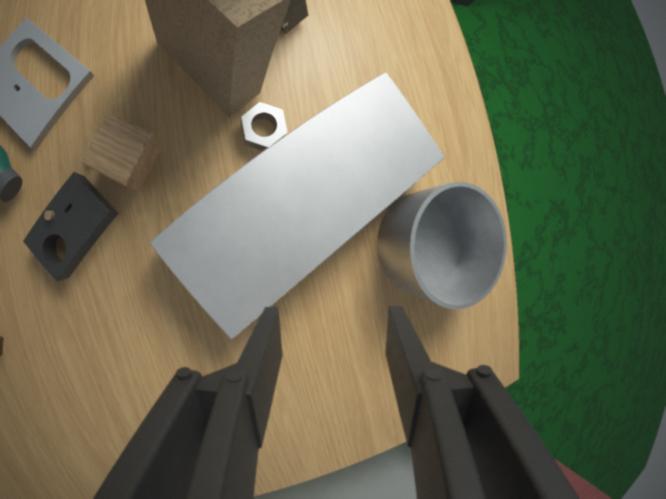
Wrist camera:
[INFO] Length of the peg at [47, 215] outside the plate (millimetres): 6 millimetres
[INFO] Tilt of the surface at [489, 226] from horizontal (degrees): 88°
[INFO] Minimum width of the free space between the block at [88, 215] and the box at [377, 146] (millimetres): 51 millimetres
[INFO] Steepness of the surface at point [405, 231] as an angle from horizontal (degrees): 89°
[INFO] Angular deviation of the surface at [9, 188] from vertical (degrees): 1°
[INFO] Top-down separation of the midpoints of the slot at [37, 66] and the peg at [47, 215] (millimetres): 165 millimetres
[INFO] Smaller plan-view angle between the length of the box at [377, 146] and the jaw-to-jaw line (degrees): 38°
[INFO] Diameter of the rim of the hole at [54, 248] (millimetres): 27 millimetres
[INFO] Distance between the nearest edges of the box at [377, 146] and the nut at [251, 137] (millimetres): 5 millimetres
